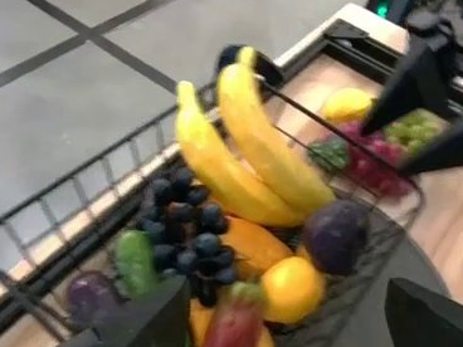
Query: Viewing this image upside down (turned, not mirrored), which side of the cucumber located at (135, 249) is the eggplant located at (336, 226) on, left or right?
Result: left
Query: Which side of the image, right or left, is farther from the eggplant?
Result: left
